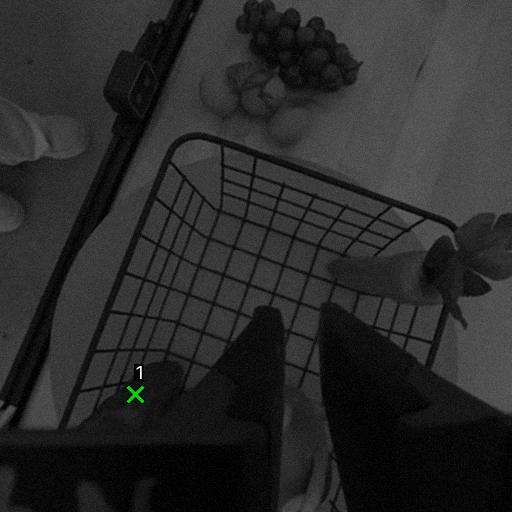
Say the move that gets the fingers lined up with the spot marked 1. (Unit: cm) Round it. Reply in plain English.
Translate 9 cm left and 17 cm down.
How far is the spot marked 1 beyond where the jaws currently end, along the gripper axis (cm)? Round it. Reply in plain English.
That'd be 19 cm.
